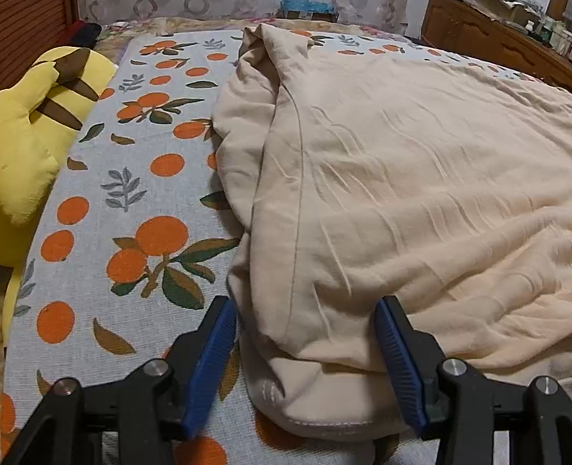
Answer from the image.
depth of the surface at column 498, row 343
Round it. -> 10 centimeters
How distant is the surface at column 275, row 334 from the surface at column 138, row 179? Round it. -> 12 centimeters
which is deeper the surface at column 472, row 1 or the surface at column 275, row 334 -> the surface at column 472, row 1
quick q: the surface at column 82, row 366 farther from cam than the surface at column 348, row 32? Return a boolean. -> false
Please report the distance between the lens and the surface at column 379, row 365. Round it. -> 10 centimeters
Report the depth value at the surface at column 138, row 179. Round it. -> 17 centimeters
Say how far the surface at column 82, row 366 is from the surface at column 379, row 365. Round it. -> 11 centimeters
